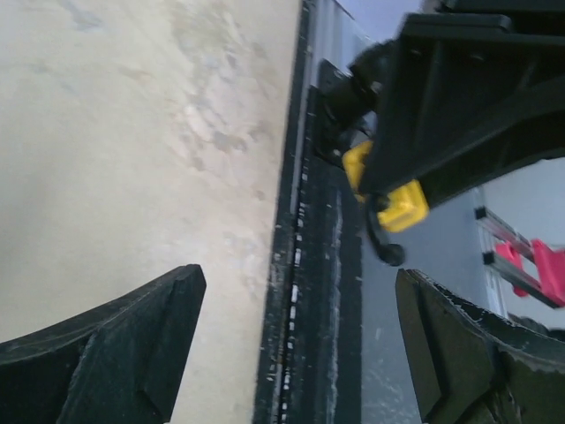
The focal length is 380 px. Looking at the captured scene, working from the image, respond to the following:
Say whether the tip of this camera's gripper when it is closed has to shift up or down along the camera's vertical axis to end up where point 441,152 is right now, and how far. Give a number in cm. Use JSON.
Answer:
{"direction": "up", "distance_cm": 5.2}

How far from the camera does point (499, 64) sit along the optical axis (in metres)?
0.148

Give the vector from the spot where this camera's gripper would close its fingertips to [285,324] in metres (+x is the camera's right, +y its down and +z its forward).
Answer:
(-0.002, 0.096, 0.261)

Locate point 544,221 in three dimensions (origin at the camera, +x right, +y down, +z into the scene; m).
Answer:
(1.665, 0.059, 2.261)

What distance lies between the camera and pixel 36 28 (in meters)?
0.349

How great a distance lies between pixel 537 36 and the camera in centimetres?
13.1

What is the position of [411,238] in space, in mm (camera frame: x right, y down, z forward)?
(219, 44, 624)

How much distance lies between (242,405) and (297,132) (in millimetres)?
348

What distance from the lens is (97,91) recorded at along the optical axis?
1.200 feet

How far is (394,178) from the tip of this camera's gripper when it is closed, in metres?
0.070

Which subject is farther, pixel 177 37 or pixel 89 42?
pixel 177 37

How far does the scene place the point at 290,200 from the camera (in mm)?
480

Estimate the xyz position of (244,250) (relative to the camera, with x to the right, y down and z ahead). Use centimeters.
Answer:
(-3.9, 4.1, 41.0)

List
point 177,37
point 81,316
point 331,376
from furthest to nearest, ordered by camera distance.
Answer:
1. point 177,37
2. point 331,376
3. point 81,316

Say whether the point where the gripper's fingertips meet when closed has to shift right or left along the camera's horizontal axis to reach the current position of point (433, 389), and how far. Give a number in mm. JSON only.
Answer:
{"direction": "right", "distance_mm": 35}

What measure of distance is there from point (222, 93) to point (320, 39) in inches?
11.13

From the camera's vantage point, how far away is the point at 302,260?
0.454 metres

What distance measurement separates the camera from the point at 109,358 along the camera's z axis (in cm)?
8.8

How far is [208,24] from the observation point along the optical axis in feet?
1.617

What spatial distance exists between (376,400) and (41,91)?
46.6 centimetres

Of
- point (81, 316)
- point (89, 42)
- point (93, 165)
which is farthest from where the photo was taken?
point (89, 42)

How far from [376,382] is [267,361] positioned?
163 millimetres

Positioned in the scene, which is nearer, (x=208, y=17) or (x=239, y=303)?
(x=239, y=303)

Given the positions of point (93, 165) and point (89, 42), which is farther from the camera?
point (89, 42)

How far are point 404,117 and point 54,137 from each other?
0.942 feet

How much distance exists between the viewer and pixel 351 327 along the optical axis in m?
0.462

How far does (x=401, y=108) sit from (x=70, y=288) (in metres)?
0.267
